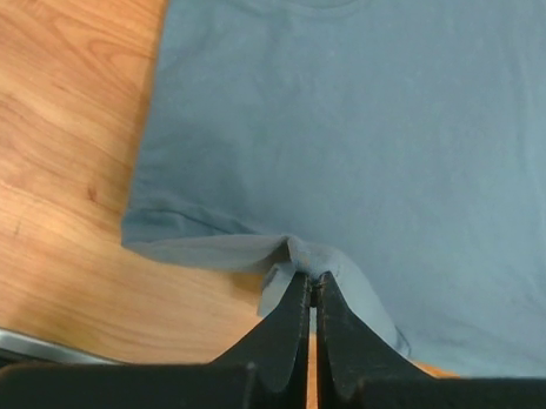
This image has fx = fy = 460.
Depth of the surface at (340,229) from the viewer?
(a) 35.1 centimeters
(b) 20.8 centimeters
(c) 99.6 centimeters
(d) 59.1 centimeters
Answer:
a
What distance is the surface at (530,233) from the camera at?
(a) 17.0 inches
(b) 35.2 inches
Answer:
a
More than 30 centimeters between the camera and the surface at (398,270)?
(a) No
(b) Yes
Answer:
b
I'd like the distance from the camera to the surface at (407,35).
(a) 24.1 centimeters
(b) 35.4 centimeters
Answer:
b
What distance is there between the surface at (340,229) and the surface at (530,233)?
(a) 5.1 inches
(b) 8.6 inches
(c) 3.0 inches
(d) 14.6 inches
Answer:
b
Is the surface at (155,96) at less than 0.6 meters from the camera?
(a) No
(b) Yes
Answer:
b
